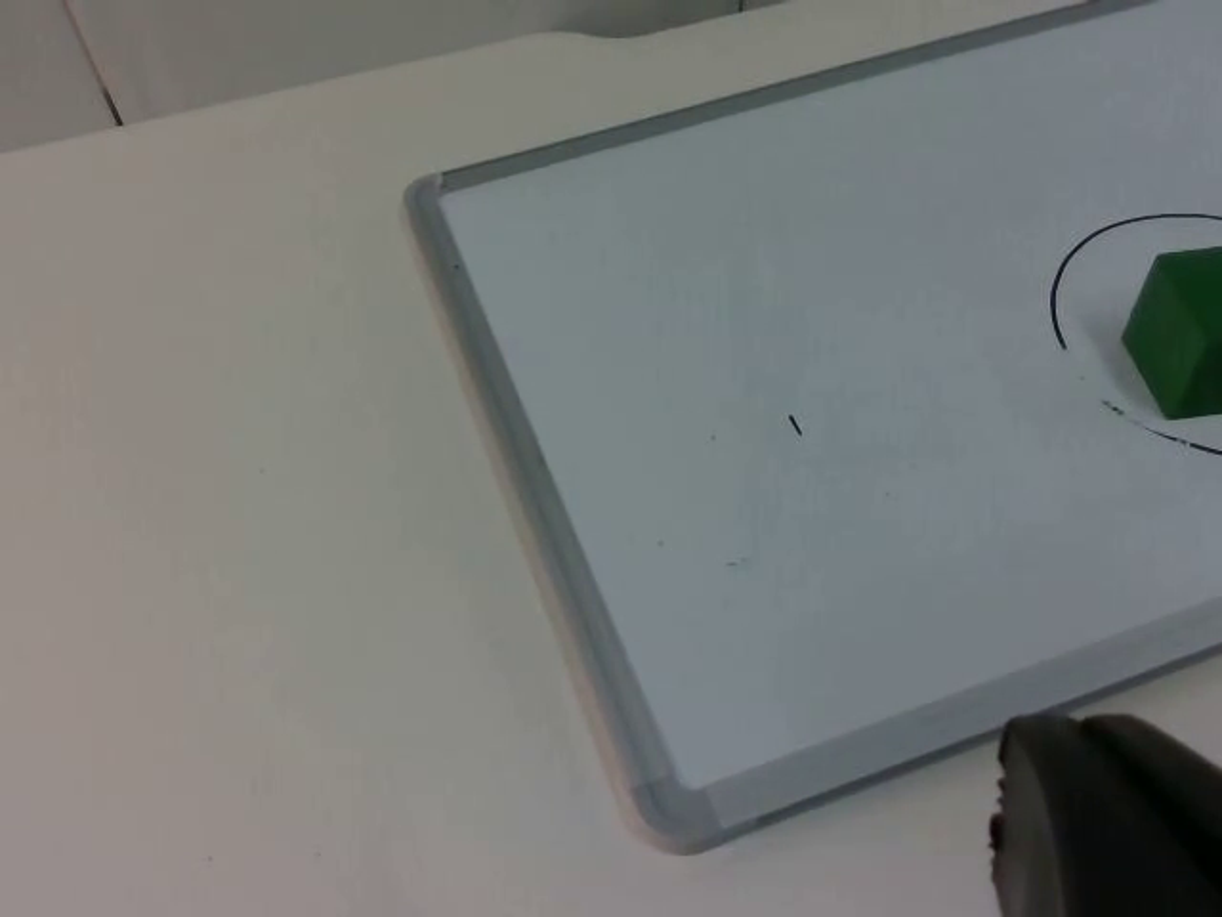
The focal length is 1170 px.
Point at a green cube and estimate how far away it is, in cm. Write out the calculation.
Pixel: (1173, 335)
Opposite edges: (1172, 253), (1172, 419)
Apparent span = 419 - 253 = 166 px
Physical span ≈ 6.9 cm
Depth = focal length * physical span / apparent span = 1170 * 6.9 / 166 = 48.6 cm
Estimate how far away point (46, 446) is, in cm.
53.2
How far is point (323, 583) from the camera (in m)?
0.474
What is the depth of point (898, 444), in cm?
50.0
